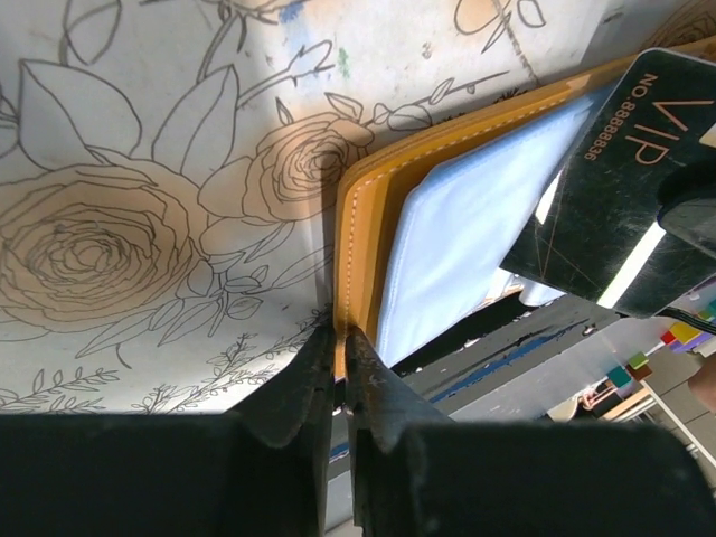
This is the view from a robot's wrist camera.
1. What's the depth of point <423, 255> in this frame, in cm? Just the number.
12.5
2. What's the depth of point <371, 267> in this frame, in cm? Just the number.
12.3
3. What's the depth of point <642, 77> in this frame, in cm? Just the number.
10.7
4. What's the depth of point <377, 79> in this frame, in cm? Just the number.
8.4
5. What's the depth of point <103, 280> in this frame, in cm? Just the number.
8.7
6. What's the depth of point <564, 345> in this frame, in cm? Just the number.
34.4
